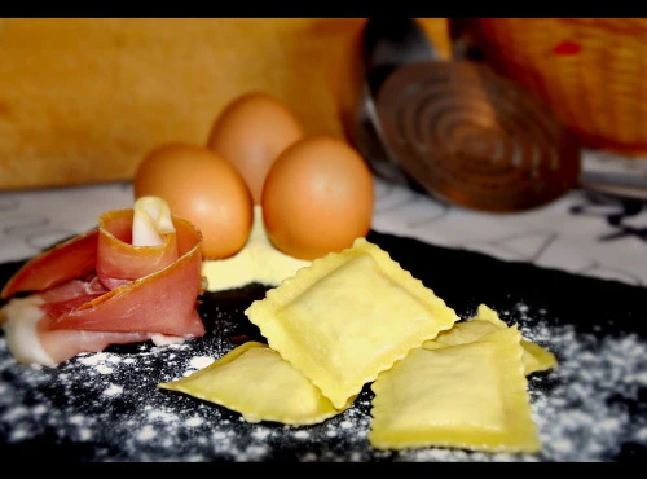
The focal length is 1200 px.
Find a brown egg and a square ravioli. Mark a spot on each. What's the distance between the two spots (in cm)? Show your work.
Brown egg: at (317, 198), depth: about 45.0 cm
Square ravioli: at (350, 319), depth: about 40.2 cm
Difference across the image: about 4.3 cm
Depth difference = 45.0 - 40.2 = 4.8 cm
Total distance = sqrt(difference across the image^2 + depth difference^2) = sqrt(4.3^2 + 4.8^2) = 6.4 cm
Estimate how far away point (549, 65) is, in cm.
55.8
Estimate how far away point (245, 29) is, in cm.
59.0
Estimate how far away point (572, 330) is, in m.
0.43
